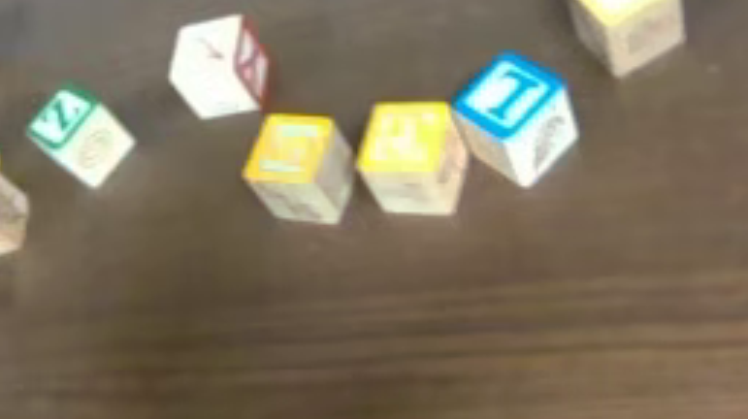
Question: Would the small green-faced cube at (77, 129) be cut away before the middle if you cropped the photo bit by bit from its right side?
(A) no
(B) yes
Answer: (A) no

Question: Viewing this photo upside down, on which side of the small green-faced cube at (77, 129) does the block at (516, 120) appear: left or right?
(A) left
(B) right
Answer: (A) left

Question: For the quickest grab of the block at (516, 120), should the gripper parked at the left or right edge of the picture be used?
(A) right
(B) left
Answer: (A) right

